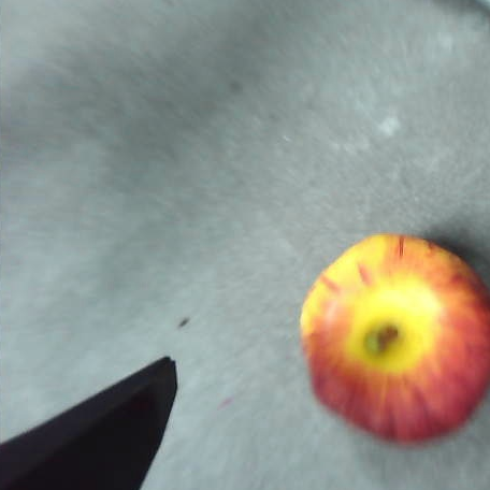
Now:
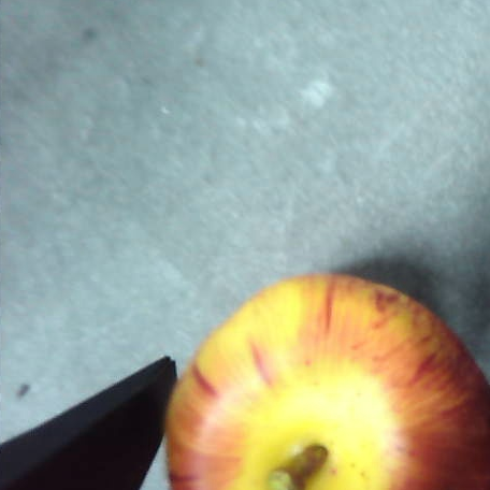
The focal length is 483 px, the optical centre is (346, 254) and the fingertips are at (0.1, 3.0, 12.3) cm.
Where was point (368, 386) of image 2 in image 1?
[422, 287]
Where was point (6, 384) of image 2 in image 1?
[172, 317]
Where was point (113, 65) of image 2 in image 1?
[251, 107]
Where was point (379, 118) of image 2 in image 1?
[431, 144]
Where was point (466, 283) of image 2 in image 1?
out of view
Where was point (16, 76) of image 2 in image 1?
[185, 113]
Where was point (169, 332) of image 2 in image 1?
[283, 286]
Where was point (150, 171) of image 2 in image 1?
[275, 178]
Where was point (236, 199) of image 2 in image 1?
[331, 197]
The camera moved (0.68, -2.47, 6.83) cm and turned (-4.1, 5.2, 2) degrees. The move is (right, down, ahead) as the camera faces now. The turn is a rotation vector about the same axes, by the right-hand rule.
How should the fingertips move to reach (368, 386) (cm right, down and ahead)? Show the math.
Same point in image 1: (422, 287)
Lens distortion: small
With the camera's turn undone = (422, 287) rotated by (4.1, -5.2, -2) degrees = (378, 250)
Disparity in y = 250 − 386 = -136 px
Pixels from centre = 250 − 254 = -4 px
Depth = (focal length × move down − pixels from centre × move ahead) / disparity = (483 × (-2.47) − (-4) × 6.83) / (-136) = (-1193.01 − (-27.32)) / (-136) = -1165.69 / (-136) = 8.6 cm
Right of the camera = (x − centre x) × depth / focal length = (368 − 346) × 8.6 / 483 = 0.4 cm
Down from the camera = (y − centre y) × depth / focal length = (386 − 254) × 8.6 / 483 = 2.4 cm
Offset = (right, down, depth) − fingertips = (0.4, 2.4, 8.6) − (0.1, 3.0, 12.3) = (0.3, -0.6, -3.7) cm
Between the fingers? no
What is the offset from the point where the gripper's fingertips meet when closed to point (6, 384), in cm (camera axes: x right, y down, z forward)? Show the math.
Same point in image 1: (172, 317)
Lens distortion: small
With the camera's turn undone = (172, 317) rotated by (4.1, -5.2, -2) degrees = (124, 291)
Disparity in x = 124 − 6 = 118 px
Pixels from centre = 124 − 346 = -222 px
Depth = (focal length × move right − pixels from centre × move ahead) / disparity = (483 × 0.68 − (-222) × 6.83) / 118 = (328.44 − (-1516.26)) / 118 = 1844.7 / 118 = 15.6 cm
Right of the camera = (x − centre x) × depth / focal length = (6 − 346) × 15.6 / 483 = -11.0 cm
Down from the camera = (y − centre y) × depth / focal length = (384 − 254) × 15.6 / 483 = 4.2 cm
Offset = (right, down, depth) − fingertips = (-11.0, 4.2, 15.6) − (0.1, 3.0, 12.3) = (-11.1, 1.2, 3.3) cm
Between the fingers? no
